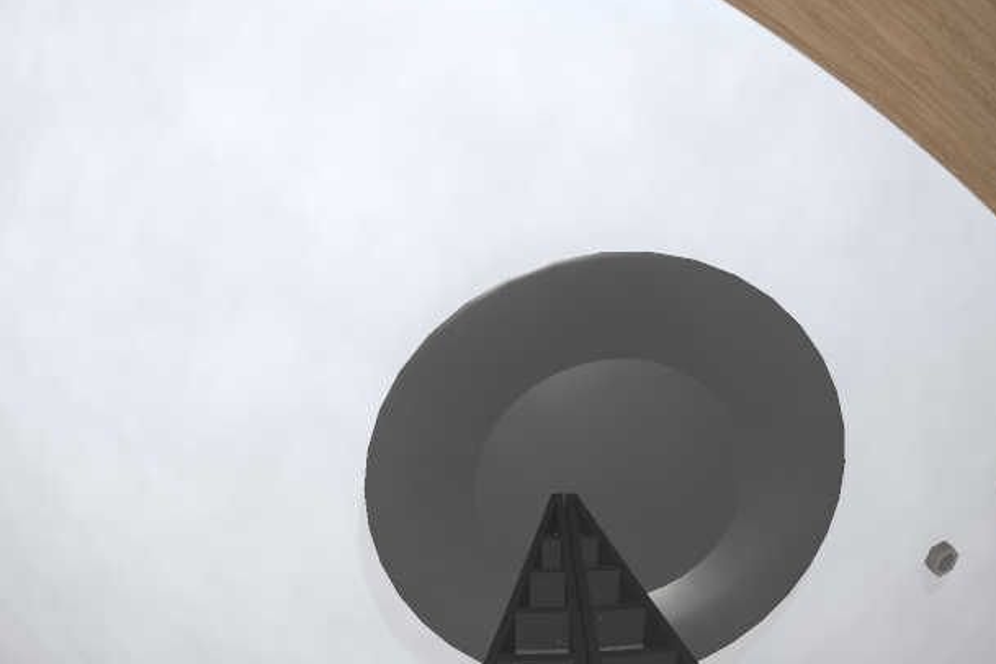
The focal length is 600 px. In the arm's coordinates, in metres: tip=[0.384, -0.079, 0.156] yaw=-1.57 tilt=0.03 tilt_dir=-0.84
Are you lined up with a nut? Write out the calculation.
Nut: pixel (941, 558)
Where the gripper would land: (543, 402)
Gap right in the image ≈ 0.243 m
Gap up in the image ≈ -0.121 m
Image right, in the arm's axes = (cos(yaw), sin(yaw)) = (cos(-1.57), sin(-1.57)) = (0.001, -1.000)
Image up, in the arm's axes = (-sin(yaw), cos(yaw)) = (1.000, 0.001)
Move = gap right · image right + gap up · image up = 0.243 · (0.001, -1.000) + (-0.121) · (1.000, 0.001) = (-0.121, -0.243) m
Goal = tip + move = (0.384, -0.079) + (-0.121, -0.243) = (0.263, -0.322) m
Distance to move = √((-0.121)² + (-0.243)²) = 0.271 m
Lined up (within 0.02 m)? 0.271 ≥ 0.02, so no
